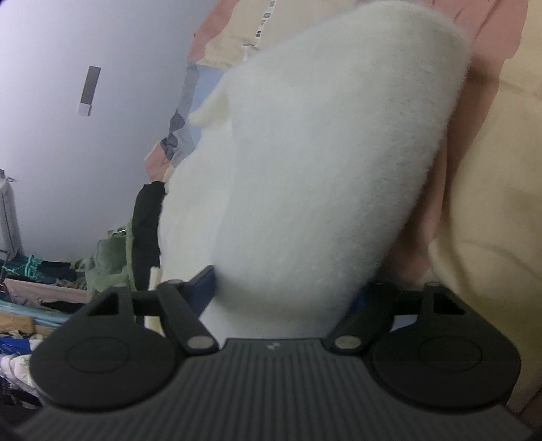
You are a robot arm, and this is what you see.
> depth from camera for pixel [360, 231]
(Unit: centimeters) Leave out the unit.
9.0
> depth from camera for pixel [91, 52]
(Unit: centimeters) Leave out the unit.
107.2
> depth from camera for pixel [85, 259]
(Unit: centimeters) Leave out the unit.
185.4
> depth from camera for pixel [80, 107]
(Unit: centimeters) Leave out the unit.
125.0
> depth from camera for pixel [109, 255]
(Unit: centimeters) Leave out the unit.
73.2
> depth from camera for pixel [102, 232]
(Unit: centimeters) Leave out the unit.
184.7
